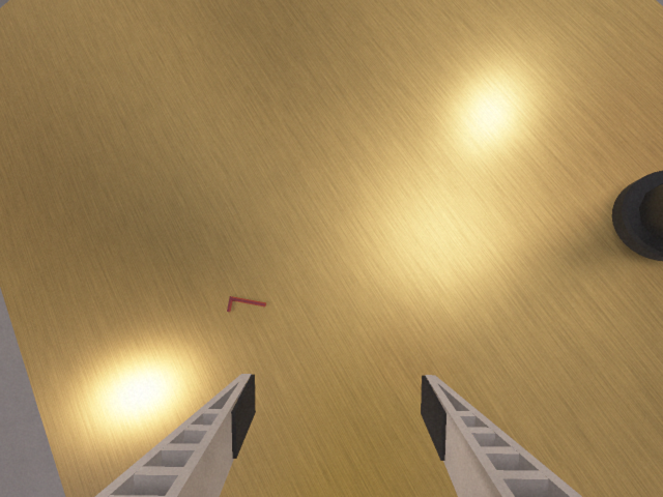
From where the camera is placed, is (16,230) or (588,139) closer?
(588,139)

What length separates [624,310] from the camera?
34.0 centimetres

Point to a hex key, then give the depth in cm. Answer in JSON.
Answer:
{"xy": [243, 301], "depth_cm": 42.5}

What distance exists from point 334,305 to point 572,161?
1.019 feet

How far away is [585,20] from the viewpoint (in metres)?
0.394

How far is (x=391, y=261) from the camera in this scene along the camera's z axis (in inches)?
15.67

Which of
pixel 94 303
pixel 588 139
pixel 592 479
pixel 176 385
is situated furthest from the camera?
pixel 94 303

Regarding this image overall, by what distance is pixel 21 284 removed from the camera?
512mm

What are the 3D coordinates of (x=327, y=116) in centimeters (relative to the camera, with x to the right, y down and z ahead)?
(-0.5, -17.4, 44.6)

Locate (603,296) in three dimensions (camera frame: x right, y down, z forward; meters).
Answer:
(0.277, 0.049, 0.346)

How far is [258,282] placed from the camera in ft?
1.410

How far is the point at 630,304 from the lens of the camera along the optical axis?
340mm

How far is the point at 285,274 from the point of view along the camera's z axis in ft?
1.390

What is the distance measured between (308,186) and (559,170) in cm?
28.9

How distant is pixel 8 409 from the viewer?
1.546 metres

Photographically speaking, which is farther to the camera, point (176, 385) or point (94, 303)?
point (94, 303)

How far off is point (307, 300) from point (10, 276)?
1.551ft

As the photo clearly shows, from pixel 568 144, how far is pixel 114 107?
0.628 meters
